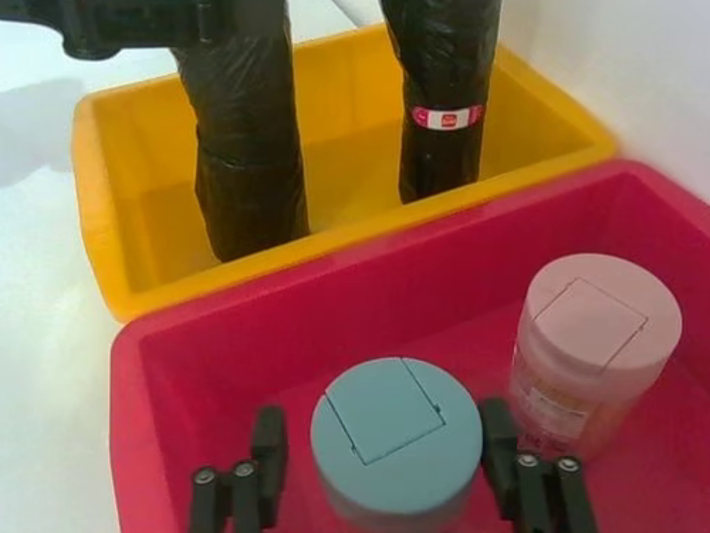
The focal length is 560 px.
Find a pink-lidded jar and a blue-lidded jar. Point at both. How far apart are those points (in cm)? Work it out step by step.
Pink-lidded jar: at (595, 333), depth: about 17.9 cm
Blue-lidded jar: at (392, 418), depth: about 16.2 cm
Offset in the image plane: about 7.0 cm
Depth offset = 17.9 - 16.2 = 1.7 cm
Total distance = sqrt(offset in the image plane^2 + depth offset^2) = sqrt(7.0^2 + 1.7^2) = 7.2 cm
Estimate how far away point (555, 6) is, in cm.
28.5
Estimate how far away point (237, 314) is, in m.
0.216
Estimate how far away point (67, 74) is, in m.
0.487
